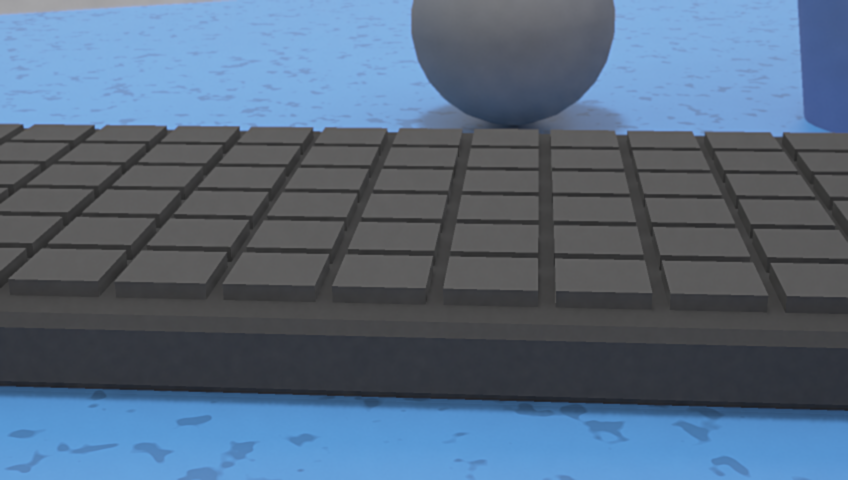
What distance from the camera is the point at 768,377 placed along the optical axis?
0.205m

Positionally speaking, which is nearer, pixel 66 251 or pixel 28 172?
pixel 66 251

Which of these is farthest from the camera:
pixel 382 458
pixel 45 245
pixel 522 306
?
pixel 45 245

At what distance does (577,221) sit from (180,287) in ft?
0.259

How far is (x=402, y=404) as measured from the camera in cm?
21.2

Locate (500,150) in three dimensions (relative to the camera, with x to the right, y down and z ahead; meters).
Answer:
(0.018, -0.021, 0.299)

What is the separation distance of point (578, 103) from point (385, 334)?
227mm

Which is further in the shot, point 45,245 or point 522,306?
point 45,245

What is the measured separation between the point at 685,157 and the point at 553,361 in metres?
0.101

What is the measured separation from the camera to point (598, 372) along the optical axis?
0.207 meters

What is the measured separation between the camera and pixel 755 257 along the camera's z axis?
9.32 inches

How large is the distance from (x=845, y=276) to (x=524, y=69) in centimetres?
15.9

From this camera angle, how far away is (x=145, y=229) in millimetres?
247

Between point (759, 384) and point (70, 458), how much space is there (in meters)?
0.110

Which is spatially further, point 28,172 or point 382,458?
point 28,172

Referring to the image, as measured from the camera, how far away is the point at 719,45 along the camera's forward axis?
20.32 inches

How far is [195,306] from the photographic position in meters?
0.216

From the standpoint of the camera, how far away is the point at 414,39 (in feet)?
1.247

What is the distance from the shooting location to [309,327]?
21.0 cm

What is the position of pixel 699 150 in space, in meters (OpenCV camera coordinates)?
(0.065, -0.021, 0.300)

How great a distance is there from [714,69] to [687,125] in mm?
89

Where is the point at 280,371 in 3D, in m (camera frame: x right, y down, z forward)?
(-0.024, 0.022, 0.212)

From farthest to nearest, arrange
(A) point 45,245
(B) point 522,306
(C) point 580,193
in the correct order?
(C) point 580,193
(A) point 45,245
(B) point 522,306
